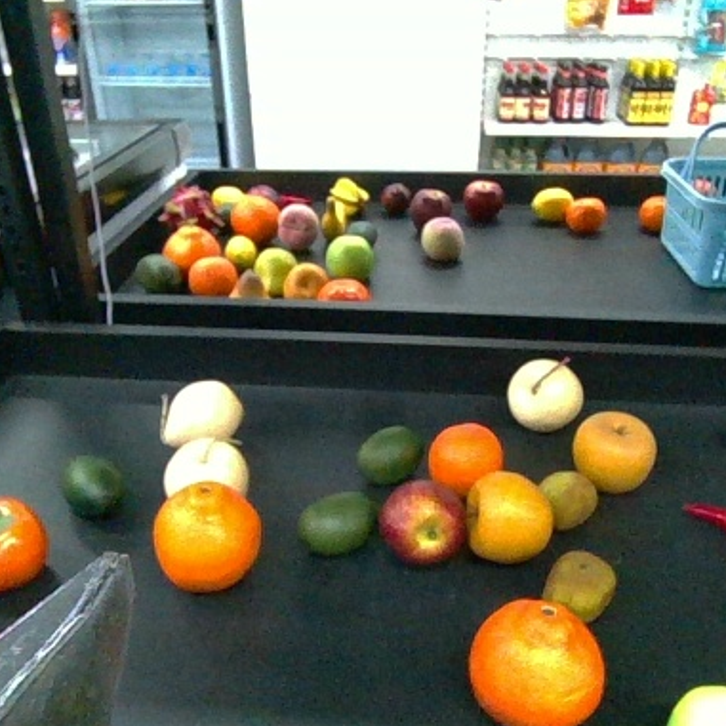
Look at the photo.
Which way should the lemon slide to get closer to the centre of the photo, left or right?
left
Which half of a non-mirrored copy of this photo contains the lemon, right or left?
right
